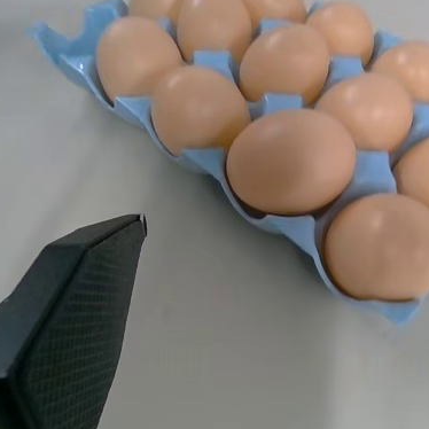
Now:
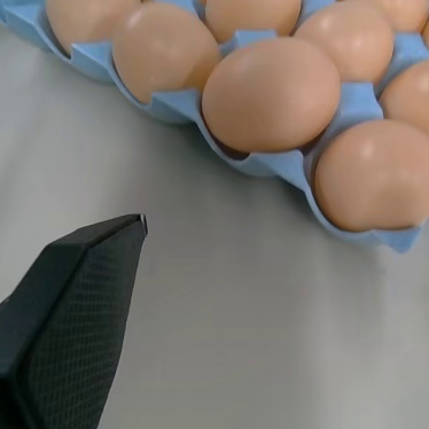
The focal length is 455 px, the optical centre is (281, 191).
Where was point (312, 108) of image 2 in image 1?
[327, 177]
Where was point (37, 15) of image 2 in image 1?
[88, 66]
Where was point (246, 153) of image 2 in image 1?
[263, 213]
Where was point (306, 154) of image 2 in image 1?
[318, 220]
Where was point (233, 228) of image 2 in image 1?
[246, 280]
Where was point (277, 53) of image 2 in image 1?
[298, 123]
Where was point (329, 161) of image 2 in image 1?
[339, 229]
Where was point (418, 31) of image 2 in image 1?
out of view
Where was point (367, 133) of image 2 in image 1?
[377, 205]
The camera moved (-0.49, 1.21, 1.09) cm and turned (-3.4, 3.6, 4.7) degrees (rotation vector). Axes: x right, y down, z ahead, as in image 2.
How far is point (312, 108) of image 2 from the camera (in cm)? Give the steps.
Match in image 1: (327, 177)
Lens distortion: small
Corrected for the turn = (327, 177) rotated by (3.4, -3.6, -4.7) degrees = (296, 147)
Parallax in y = 147 - 108 = 39 px
Pixels from centre = 147 - 191 = -44 px
Depth = (focal length * move down - pixels from centre * move ahead) / parallax = (455 * 1.21 - (-44) * 1.09) / 39 = (550.55 - (-47.96)) / 39 = 598.51 / 39 = 15.3 cm
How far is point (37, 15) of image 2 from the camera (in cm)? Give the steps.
Match in image 1: (88, 66)
Lens distortion: small
Corrected for the turn = (88, 66) rotated by (3.4, -3.6, -4.7) degrees = (38, 51)
Parallax in y = 51 - 15 = 36 px
Pixels from centre = 51 - 191 = -140 px
Depth = (focal length * move down - pixels from centre * move ahead) / parallax = (455 * 1.21 - (-140) * 1.09) / 36 = (550.55 - (-152.6)) / 36 = 703.15 / 36 = 19.5 cm
